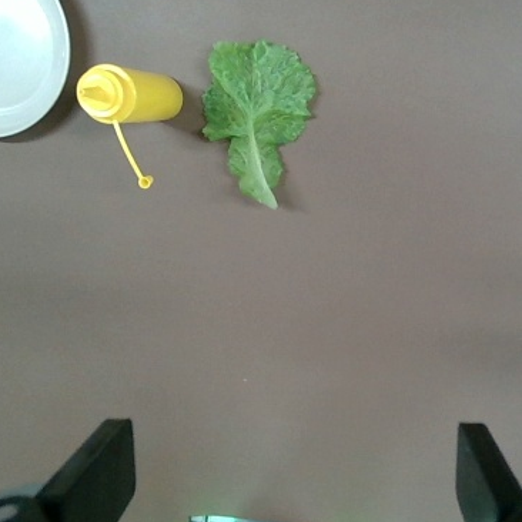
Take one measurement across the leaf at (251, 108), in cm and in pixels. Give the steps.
Actual span ≈ 13.6 cm
Endpoints: (229, 169), (275, 45)
Apparent span = √((275 − 229)² + (169 − 45)²) = 132 px
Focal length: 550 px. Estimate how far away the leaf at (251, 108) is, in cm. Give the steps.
Depth = focal length × actual span / apparent span = 550 × 13.6 / 132 = 56.7 cm
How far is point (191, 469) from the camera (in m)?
0.692
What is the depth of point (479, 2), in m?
0.553
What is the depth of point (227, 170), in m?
0.605
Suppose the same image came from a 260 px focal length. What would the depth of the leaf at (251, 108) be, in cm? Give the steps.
Depth = focal length × actual span / apparent span = 260 × 13.6 / 132 = 26.8 cm
